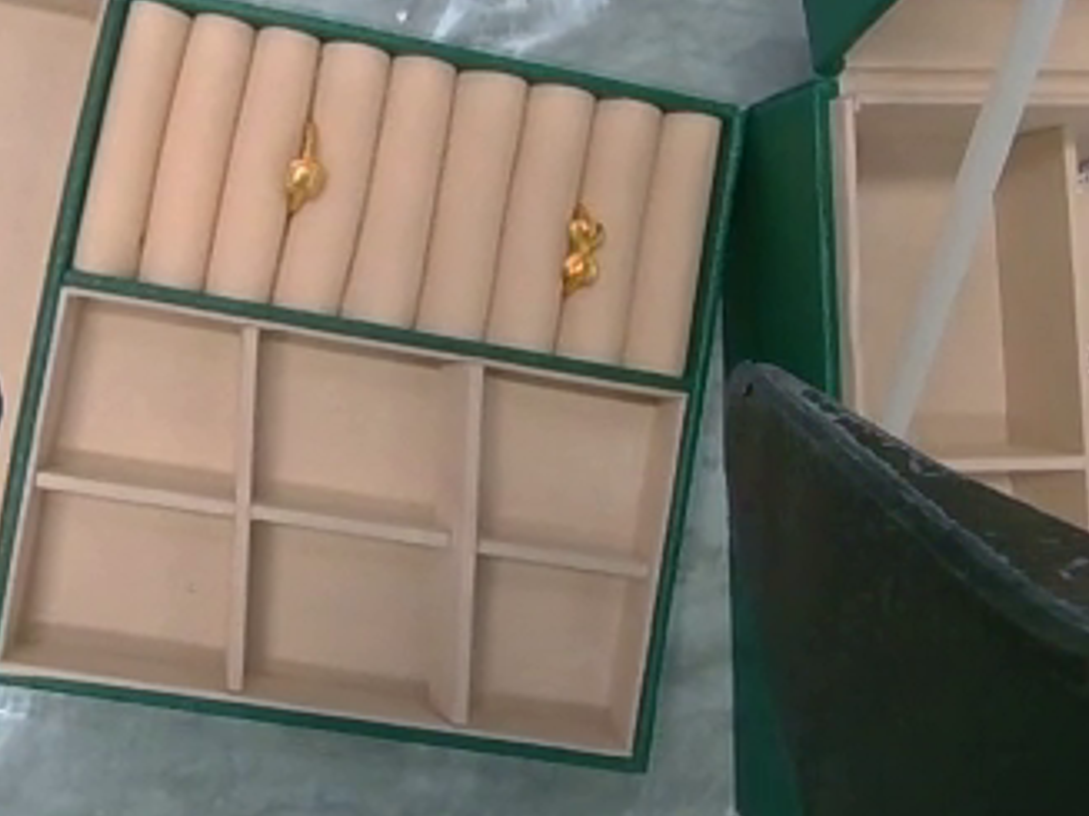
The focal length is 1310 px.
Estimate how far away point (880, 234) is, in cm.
33.2
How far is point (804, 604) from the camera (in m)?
0.118
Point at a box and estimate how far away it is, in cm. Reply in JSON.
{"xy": [338, 308], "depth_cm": 29.5}
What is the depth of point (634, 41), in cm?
32.9
